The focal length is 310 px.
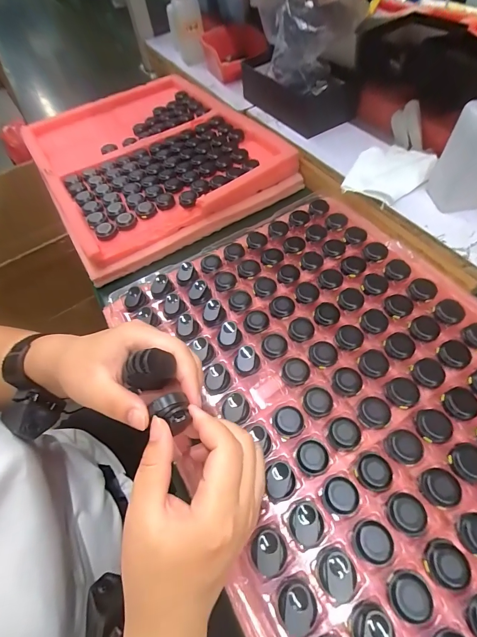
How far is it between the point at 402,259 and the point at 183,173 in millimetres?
363

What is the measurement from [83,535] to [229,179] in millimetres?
487

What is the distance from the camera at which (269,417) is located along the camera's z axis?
30.9cm

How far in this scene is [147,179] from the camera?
521 millimetres

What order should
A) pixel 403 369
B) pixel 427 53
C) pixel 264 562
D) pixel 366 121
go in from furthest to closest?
pixel 366 121 → pixel 427 53 → pixel 403 369 → pixel 264 562

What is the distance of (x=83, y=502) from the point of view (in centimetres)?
32.7

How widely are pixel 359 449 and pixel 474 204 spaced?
0.329 meters

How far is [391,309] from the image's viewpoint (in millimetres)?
362

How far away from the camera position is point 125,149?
58.2cm

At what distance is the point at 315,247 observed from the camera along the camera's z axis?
1.376ft

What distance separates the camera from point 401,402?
0.997 feet

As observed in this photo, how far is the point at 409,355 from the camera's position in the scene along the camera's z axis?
12.97 inches

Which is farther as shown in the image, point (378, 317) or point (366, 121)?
point (366, 121)

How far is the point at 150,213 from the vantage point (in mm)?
473

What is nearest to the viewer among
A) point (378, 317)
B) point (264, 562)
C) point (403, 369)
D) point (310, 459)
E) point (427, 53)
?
point (264, 562)

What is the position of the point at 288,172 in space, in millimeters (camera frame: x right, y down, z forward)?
(83, -240, 520)

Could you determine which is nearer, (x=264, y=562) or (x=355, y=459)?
(x=264, y=562)

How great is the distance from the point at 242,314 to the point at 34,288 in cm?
63.5

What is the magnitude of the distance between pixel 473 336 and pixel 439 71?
439 millimetres

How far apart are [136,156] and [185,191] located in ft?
0.487

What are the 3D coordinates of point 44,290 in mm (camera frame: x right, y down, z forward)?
(-475, -69, 770)

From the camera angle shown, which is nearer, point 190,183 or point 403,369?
point 403,369

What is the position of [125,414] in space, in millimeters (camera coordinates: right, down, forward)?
(-74, 63, 207)
